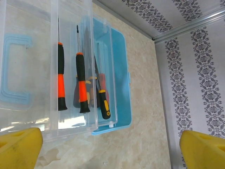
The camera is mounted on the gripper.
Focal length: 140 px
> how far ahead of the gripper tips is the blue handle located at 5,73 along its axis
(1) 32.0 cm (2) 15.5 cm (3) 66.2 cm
2
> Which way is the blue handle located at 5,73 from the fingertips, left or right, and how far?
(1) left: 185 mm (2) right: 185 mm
1
